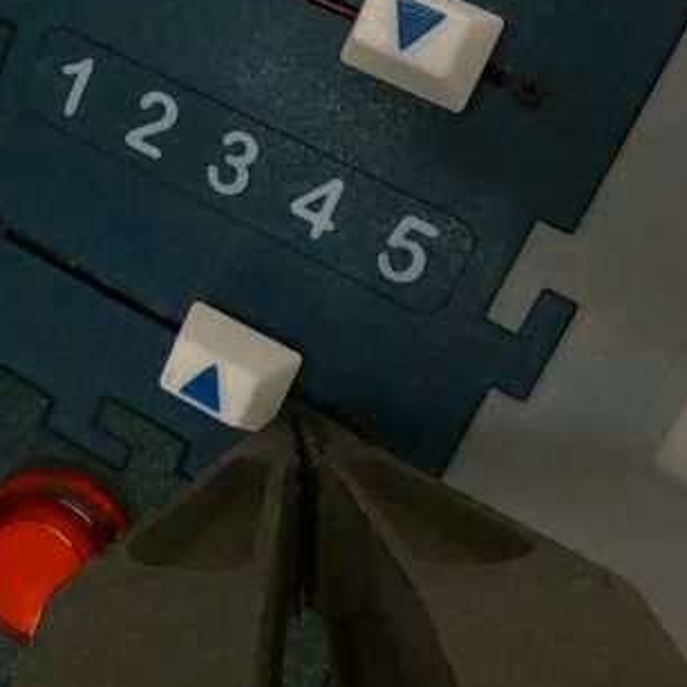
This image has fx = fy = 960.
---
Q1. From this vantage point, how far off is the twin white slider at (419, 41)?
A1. approx. 12.5 centimeters

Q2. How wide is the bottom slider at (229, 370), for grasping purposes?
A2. approx. 1.8 centimeters

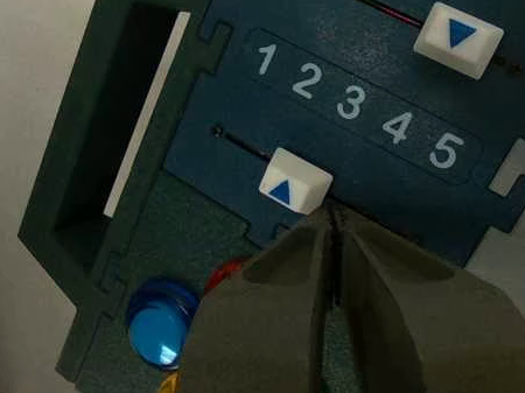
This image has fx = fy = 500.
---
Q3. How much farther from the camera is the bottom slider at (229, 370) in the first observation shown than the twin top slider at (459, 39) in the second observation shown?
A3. 2.0 centimeters

